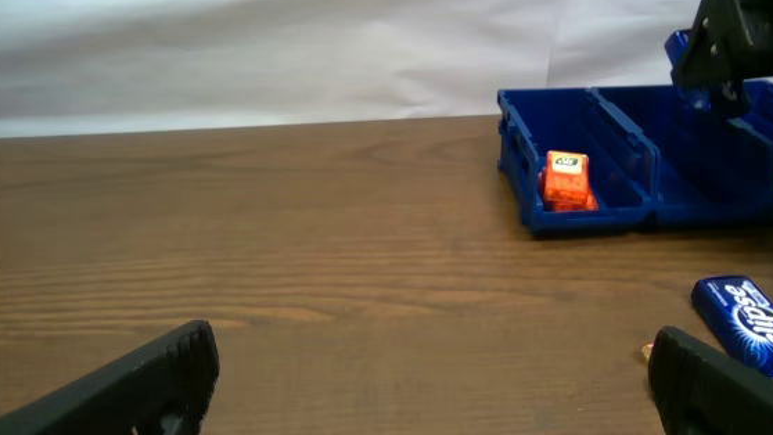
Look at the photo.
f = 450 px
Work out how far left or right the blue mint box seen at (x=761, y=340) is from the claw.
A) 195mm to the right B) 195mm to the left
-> A
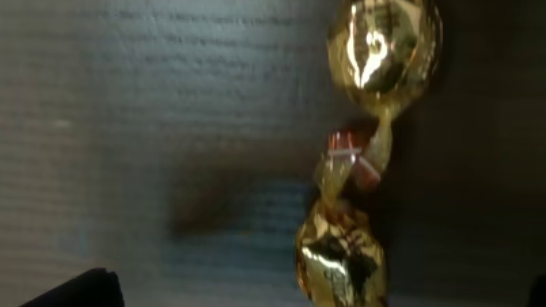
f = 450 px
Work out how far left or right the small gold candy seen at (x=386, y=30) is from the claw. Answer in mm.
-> 9mm to the right
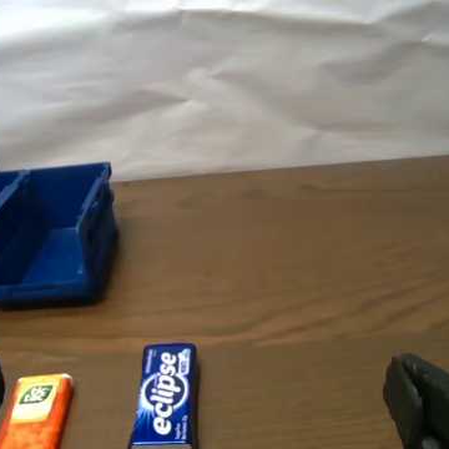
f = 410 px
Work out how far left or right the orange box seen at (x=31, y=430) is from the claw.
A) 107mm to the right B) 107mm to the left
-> B
